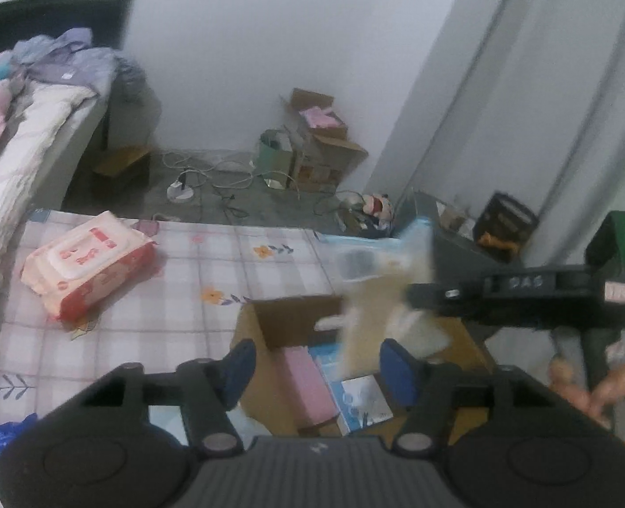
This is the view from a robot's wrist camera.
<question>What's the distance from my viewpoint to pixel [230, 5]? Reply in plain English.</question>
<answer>Measured from the camera, pixel [230, 5] is 1.30 meters away.</answer>
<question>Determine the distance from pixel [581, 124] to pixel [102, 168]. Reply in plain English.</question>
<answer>In the real scene, pixel [581, 124] and pixel [102, 168] are separated by 1.98 meters, point to point.</answer>
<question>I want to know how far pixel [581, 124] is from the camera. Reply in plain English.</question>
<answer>From where the picture was taken, pixel [581, 124] is about 0.93 meters away.</answer>
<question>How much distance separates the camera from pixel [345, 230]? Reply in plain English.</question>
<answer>Measured from the camera, pixel [345, 230] is 1.60 meters away.</answer>
